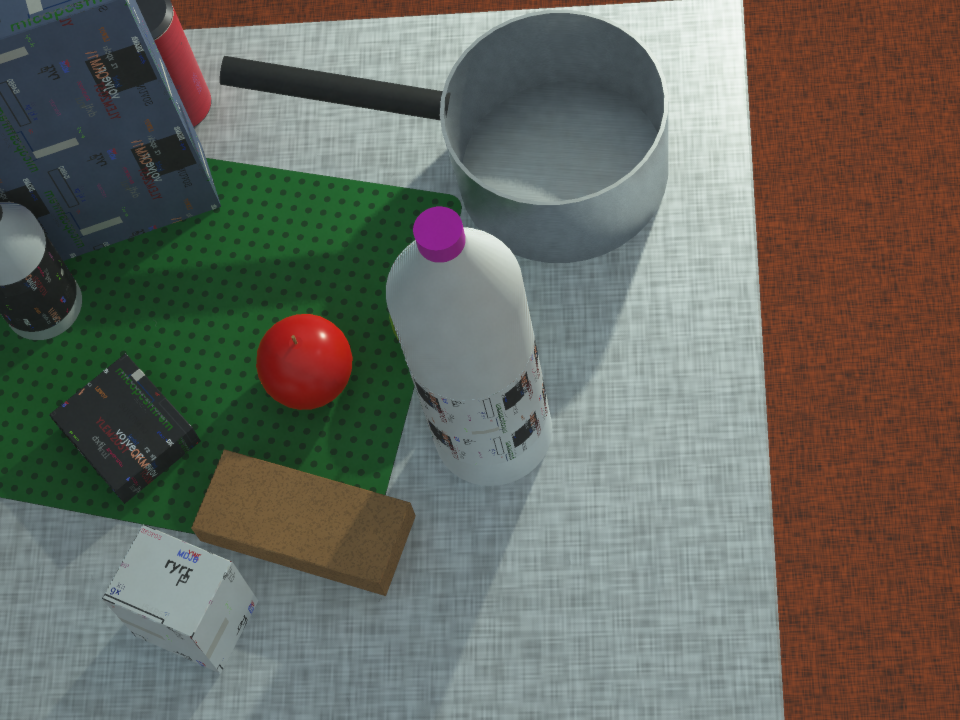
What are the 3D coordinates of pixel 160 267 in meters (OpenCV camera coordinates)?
(-0.251, -0.073, 1.581)

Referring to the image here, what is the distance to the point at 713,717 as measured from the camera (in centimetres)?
138.2

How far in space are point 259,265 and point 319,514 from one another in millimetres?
231

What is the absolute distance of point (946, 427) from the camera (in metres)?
2.395

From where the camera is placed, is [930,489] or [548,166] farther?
[930,489]

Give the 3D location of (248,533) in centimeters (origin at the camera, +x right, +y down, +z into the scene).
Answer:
(-16.6, 12.4, 144.5)

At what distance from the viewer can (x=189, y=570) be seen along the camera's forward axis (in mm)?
1378

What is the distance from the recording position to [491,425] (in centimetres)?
137.5

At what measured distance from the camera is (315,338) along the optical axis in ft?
4.813

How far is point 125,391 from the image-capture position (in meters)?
1.508

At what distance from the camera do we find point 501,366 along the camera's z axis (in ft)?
4.282

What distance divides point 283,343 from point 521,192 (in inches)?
9.26

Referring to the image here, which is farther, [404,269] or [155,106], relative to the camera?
[155,106]

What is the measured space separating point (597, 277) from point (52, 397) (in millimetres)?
427

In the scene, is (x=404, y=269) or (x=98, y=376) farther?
(x=98, y=376)

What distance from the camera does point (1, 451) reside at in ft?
5.014

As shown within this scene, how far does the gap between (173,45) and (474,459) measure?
402 millimetres
